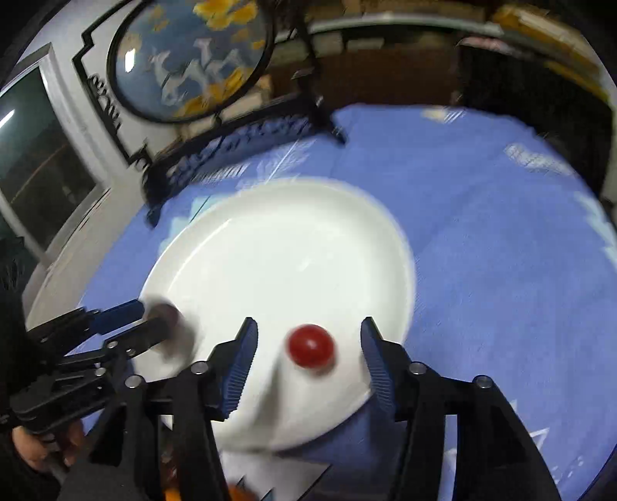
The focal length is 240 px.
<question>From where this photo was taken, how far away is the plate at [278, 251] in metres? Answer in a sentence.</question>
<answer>Measured from the camera, the plate at [278, 251] is 0.232 meters away.</answer>
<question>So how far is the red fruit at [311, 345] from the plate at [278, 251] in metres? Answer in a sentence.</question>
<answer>The red fruit at [311, 345] and the plate at [278, 251] are 0.120 meters apart.</answer>
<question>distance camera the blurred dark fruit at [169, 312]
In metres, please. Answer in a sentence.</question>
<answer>Relative to the camera, the blurred dark fruit at [169, 312] sits at a depth of 0.178 meters.</answer>
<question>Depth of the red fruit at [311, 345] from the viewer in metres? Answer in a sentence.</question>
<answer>The distance between the lens and the red fruit at [311, 345] is 0.133 meters.</answer>
